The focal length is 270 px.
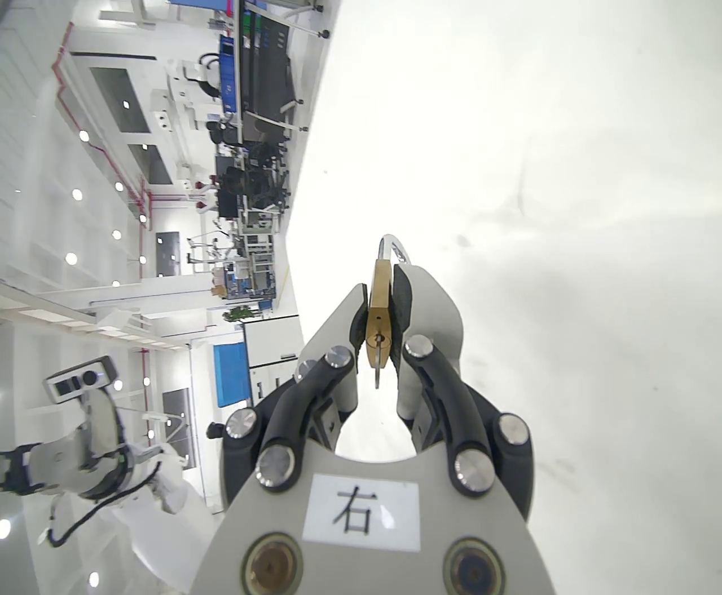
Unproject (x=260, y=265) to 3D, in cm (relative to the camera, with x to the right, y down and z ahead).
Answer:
(-206.0, -35.2, 513.5)

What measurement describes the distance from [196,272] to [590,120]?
6.194 meters

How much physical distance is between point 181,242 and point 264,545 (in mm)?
6846

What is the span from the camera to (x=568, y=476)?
5.14 inches

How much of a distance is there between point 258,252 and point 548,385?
17.900 feet

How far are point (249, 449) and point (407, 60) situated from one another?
39.8cm

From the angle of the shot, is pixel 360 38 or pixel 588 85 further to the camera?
pixel 360 38

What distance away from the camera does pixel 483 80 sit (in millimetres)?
220

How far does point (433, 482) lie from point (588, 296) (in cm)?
14.7

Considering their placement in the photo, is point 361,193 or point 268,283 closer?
point 361,193

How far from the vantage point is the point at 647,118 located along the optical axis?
0.140 meters

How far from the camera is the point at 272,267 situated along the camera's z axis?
5.223m

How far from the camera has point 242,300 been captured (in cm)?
503.8

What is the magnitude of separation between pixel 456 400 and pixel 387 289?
0.211 ft

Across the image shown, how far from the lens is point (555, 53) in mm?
180

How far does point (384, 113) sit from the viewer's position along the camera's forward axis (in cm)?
33.7

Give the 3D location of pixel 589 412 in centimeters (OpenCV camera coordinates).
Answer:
(11.3, 6.7, 13.1)

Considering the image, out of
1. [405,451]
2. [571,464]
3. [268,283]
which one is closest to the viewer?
[571,464]

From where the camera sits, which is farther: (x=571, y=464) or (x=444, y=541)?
(x=571, y=464)

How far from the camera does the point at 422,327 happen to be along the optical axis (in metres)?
0.089

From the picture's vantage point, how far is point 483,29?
0.746 feet

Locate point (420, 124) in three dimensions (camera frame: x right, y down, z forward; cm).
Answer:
(5.5, -16.5, 27.6)

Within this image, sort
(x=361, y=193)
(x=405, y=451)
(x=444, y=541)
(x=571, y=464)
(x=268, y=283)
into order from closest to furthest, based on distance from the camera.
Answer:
(x=444, y=541) → (x=571, y=464) → (x=405, y=451) → (x=361, y=193) → (x=268, y=283)
